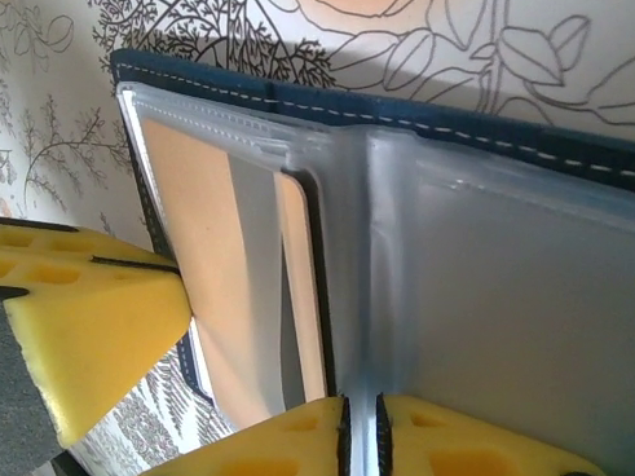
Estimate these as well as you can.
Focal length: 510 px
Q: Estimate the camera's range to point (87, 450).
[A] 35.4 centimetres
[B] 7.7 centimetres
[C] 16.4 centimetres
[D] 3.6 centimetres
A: A
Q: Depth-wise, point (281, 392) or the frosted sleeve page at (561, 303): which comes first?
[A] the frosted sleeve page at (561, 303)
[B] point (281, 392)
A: A
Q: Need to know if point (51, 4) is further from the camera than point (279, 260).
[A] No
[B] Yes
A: B
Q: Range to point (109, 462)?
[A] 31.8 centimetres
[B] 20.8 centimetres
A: A
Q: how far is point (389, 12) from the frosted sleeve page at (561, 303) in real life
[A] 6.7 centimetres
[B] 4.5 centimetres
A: B
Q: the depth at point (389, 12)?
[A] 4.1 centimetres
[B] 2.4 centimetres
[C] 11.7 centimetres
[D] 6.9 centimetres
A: D
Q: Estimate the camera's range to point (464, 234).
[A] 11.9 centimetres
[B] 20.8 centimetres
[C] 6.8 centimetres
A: C
